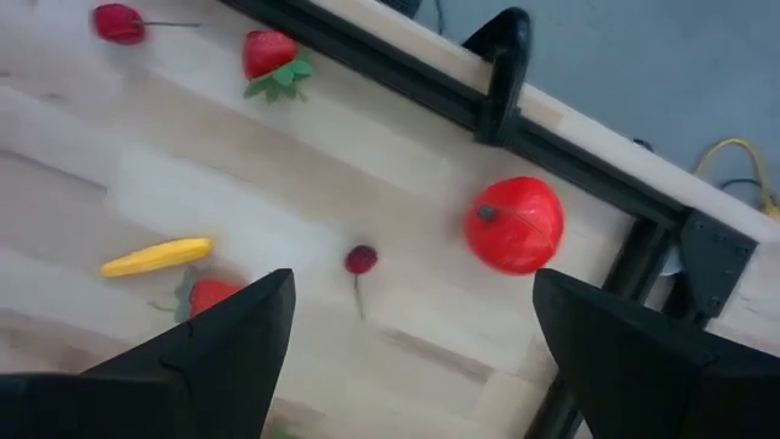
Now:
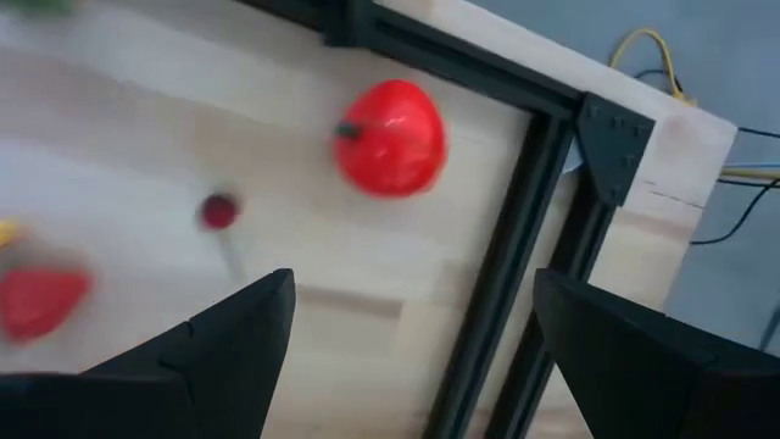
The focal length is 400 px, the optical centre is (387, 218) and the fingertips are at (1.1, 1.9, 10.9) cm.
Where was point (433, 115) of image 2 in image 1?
[558, 211]
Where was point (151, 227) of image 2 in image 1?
[305, 262]
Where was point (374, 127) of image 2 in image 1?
[508, 214]
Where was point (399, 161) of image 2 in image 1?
[523, 245]
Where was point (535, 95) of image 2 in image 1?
[644, 204]
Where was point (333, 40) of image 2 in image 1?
[481, 139]
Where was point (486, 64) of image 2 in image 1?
[603, 172]
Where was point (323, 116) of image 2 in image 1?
[459, 196]
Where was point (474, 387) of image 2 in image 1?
out of view
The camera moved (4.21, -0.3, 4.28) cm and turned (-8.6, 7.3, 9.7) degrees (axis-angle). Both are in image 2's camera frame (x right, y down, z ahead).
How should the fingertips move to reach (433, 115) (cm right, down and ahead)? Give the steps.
In image 1: (558, 211)
Lens distortion: small
Corrected for the turn = (558, 211) rotated by (8.6, -7.3, -9.7) degrees = (495, 128)
Parallax in x = 495 - 433 = 62 px
Pixels from centre = 495 - 387 = 108 px
Depth = (focal length × move right - pixels from centre × move ahead) / parallax = (400 × 4.21 - 108 × 4.28) / 62 = (1684 - 462.24) / 62 = 1221.76 / 62 = 19.7 cm
Right of the camera = (x - centre x) × depth / focal length = (433 - 387) × 19.7 / 400 = 2.3 cm
Down from the camera = (y - centre y) × depth / focal length = (115 - 218) × 19.7 / 400 = -5.1 cm
From the fingertips = (right, down, depth) - fingertips = (2.3, -5.1, 19.7) - (1.1, 1.9, 10.9) = (1.2, -7.0, 8.8) cm
Would the fingertips close on that exact spot? no
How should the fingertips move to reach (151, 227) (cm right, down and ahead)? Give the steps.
In image 1: (305, 262)
Lens distortion: small
Corrected for the turn = (305, 262) rotated by (8.6, -7.3, -9.7) degrees = (255, 220)
Parallax in x = 255 - 151 = 104 px
Pixels from centre = 255 - 387 = -132 px
Depth = (focal length × move right - pixels from centre × move ahead) / parallax = (400 × 4.21 - (-132) × 4.28) / 104 = (1684 - (-564.96)) / 104 = 2248.96 / 104 = 21.6 cm
Right of the camera = (x - centre x) × depth / focal length = (151 - 387) × 21.6 / 400 = -12.7 cm
Down from the camera = (y - centre y) × depth / focal length = (227 - 218) × 21.6 / 400 = 0.5 cm
From the fingertips = (right, down, depth) - fingertips = (-12.7, 0.5, 21.6) - (1.1, 1.9, 10.9) = (-13.8, -1.4, 10.7) cm
Would the fingertips close on that exact spot? no
